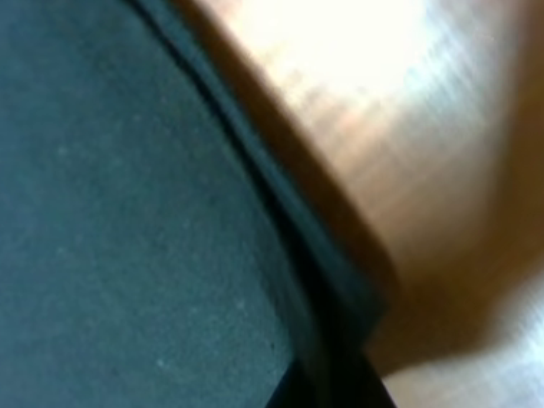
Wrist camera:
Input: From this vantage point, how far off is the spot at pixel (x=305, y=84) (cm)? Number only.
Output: 7.4
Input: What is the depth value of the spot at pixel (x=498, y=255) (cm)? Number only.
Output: 7.3
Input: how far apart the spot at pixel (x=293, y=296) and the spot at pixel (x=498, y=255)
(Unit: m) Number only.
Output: 0.038
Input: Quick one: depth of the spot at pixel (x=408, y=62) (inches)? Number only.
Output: 2.6
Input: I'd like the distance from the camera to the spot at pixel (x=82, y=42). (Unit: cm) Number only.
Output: 8.6
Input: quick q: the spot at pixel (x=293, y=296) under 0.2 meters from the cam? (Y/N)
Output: Y
